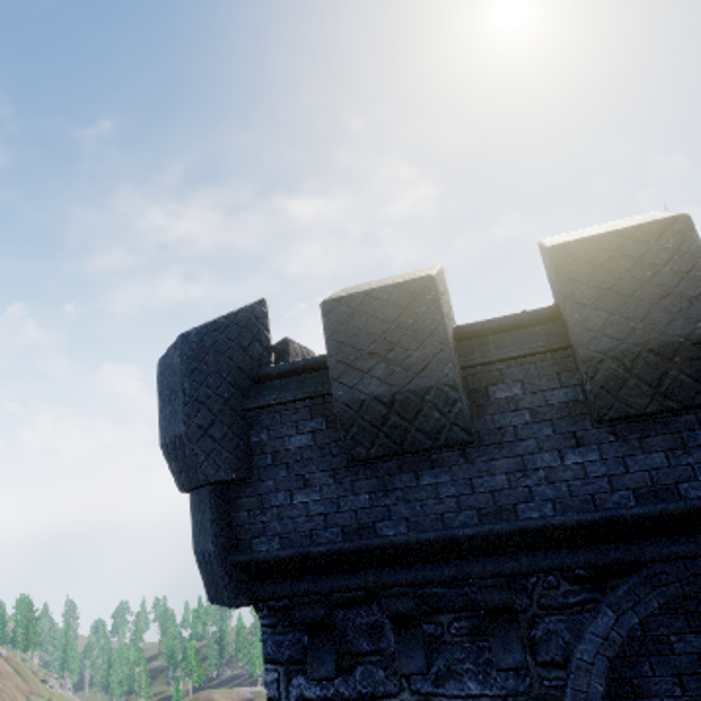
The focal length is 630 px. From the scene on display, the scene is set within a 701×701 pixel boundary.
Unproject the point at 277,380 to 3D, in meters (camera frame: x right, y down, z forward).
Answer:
(-0.95, 0.34, 7.92)

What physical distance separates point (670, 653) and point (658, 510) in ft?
7.09

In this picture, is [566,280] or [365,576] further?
[365,576]

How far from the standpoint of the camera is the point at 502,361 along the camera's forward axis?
23.2 ft

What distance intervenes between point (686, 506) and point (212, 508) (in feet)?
16.1

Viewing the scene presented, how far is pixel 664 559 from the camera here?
21.2ft

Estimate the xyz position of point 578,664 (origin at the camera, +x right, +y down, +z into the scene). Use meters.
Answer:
(2.17, 2.98, 6.83)

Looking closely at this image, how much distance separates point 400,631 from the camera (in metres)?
7.31

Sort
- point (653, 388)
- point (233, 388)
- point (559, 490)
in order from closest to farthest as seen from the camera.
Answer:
point (653, 388)
point (559, 490)
point (233, 388)

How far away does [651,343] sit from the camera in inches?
246

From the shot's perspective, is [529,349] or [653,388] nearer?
[653,388]

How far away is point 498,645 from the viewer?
7.00 m

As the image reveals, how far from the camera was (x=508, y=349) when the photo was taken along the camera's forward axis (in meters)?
7.03

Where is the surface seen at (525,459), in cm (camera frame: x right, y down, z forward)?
(178, 106, 688)

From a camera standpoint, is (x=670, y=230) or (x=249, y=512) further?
(x=249, y=512)

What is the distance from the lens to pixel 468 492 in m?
6.99

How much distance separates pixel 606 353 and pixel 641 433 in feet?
2.99

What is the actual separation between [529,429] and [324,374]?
2.39m

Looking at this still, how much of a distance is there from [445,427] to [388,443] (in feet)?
2.08

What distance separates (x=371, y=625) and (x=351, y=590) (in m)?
0.56

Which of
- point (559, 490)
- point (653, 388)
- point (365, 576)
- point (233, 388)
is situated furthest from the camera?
point (233, 388)

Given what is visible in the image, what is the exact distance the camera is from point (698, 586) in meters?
6.65

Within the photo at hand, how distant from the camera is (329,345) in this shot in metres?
7.16
